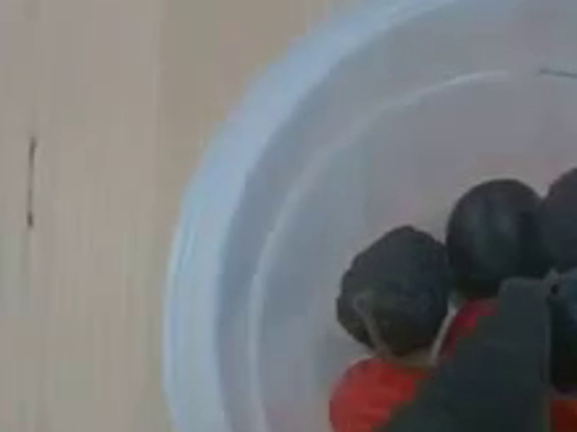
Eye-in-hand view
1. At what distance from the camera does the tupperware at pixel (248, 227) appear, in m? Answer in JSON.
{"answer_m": 0.118}
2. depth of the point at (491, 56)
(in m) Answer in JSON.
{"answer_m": 0.138}
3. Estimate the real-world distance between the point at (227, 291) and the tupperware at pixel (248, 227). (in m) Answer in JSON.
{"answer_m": 0.009}
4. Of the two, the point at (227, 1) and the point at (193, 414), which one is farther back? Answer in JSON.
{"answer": "point at (227, 1)"}
